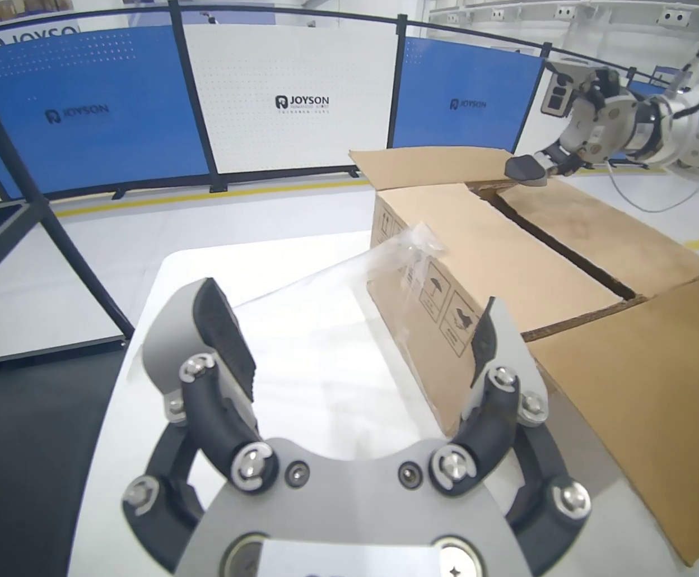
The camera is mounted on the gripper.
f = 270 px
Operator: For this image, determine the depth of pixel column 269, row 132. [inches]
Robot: 79.7
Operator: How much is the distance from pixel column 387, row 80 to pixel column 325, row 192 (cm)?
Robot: 99.5
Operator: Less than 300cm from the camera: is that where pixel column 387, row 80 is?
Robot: yep
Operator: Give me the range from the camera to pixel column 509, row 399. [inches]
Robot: 3.0
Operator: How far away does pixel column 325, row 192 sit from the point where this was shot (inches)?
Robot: 86.6
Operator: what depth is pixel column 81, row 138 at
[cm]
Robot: 169.6
